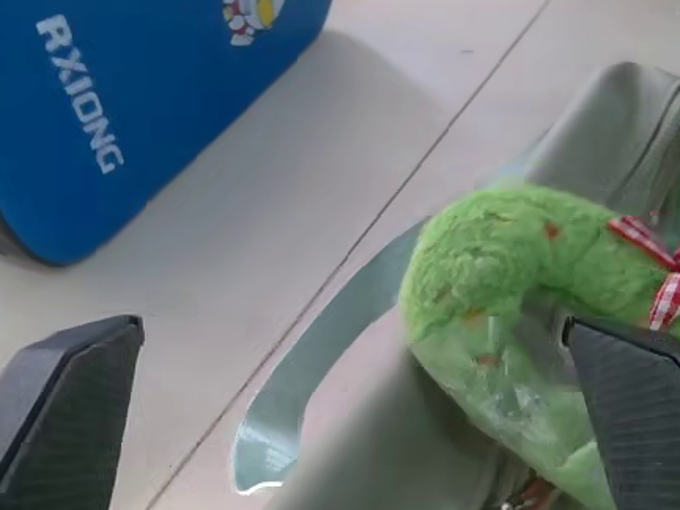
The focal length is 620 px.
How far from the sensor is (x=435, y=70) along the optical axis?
497mm

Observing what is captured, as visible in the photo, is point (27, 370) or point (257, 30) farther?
point (257, 30)

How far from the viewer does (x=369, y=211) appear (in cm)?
38.9

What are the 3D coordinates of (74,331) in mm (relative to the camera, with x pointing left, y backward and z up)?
(38, -86, -11)

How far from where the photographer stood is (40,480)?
6.1 centimetres

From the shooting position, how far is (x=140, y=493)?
0.272m

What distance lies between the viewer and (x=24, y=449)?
2.34 inches

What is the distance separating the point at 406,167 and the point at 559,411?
12.18 inches

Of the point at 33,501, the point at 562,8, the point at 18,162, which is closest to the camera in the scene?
the point at 33,501

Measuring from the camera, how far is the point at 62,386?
6.8 cm

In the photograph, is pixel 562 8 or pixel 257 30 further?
pixel 562 8

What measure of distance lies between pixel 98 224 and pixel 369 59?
0.864 feet

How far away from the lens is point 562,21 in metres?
0.535

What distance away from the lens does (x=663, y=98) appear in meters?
0.199

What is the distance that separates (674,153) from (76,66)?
0.916ft

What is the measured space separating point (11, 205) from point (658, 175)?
0.296m

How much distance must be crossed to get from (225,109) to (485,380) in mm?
366

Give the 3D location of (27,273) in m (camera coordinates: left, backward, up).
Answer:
(0.196, -0.376, -0.011)

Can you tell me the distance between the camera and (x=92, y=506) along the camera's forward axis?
0.243 feet

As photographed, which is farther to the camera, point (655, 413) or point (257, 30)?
point (257, 30)

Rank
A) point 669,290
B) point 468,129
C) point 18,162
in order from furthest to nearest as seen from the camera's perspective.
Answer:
point 468,129, point 18,162, point 669,290

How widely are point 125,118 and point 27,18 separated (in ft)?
0.266

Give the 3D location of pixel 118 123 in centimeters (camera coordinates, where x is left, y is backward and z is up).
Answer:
(13.0, -36.0, 7.7)
